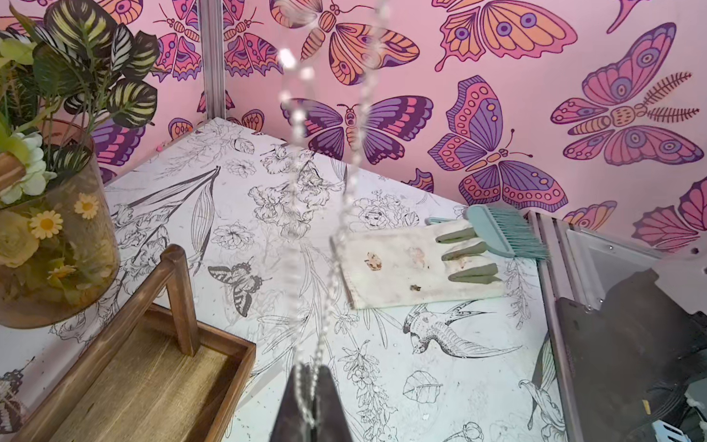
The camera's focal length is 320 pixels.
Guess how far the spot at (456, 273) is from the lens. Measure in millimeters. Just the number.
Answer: 522
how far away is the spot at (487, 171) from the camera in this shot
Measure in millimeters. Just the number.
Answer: 675
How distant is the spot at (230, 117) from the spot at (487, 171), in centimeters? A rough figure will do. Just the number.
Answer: 61
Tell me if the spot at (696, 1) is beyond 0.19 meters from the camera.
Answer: yes
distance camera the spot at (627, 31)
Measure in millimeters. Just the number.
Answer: 498
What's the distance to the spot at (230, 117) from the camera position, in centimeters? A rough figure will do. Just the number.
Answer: 78
